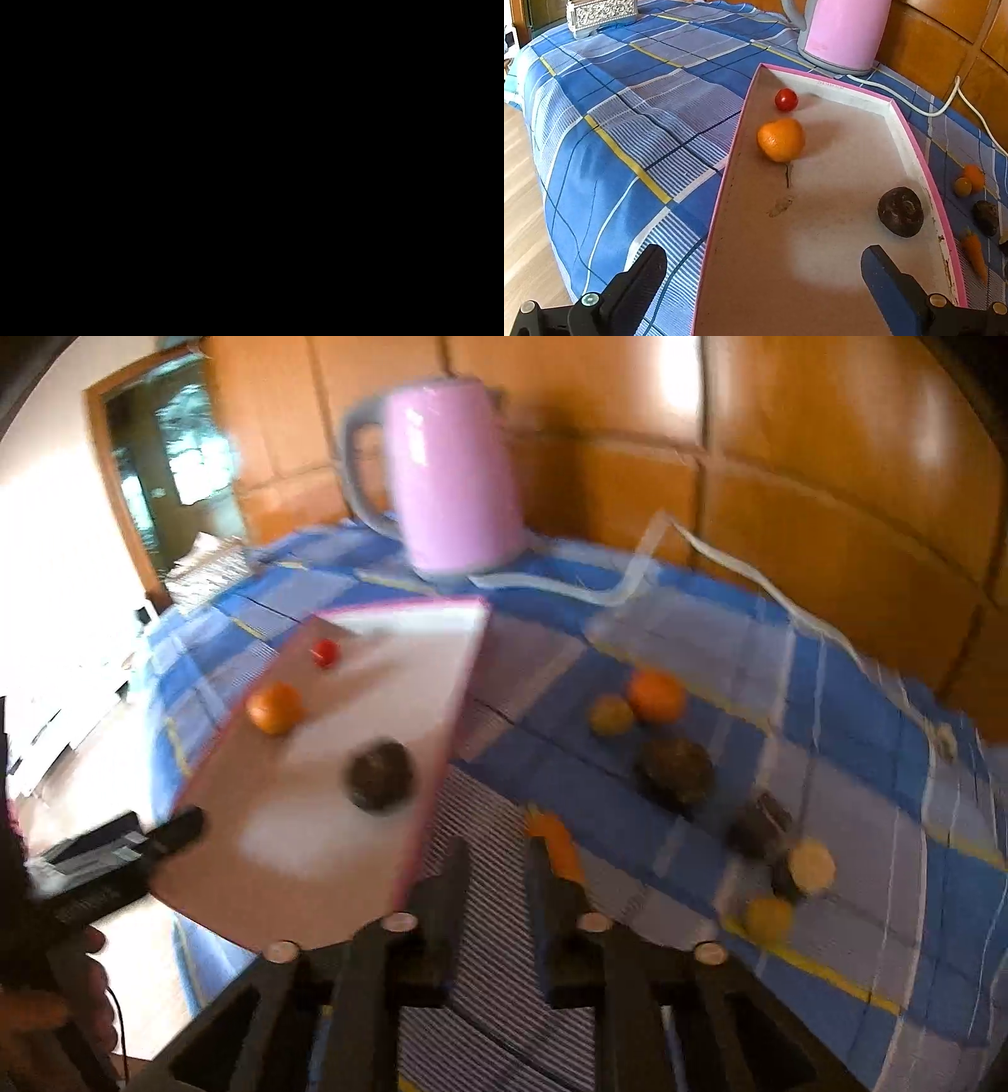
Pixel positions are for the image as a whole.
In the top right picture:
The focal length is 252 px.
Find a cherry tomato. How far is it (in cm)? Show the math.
Position in the image: (786, 100)
Endpoints: (777, 109), (794, 91)
Apparent span = sqrt((794 - 777)**2 + (109 - 91)**2) = 25 px
Physical span ~ 2.8 cm
Depth = focal length * physical span / apparent span = 252 * 2.8 / 25 = 28.2 cm
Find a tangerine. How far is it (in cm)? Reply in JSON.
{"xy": [780, 139], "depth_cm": 20.1}
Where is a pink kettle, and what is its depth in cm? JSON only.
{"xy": [846, 7], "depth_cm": 31.3}
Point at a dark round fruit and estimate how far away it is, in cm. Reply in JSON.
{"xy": [901, 211], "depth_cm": 18.1}
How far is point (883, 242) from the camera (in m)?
0.186
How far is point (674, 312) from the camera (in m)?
0.154
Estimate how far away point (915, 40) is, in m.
0.422
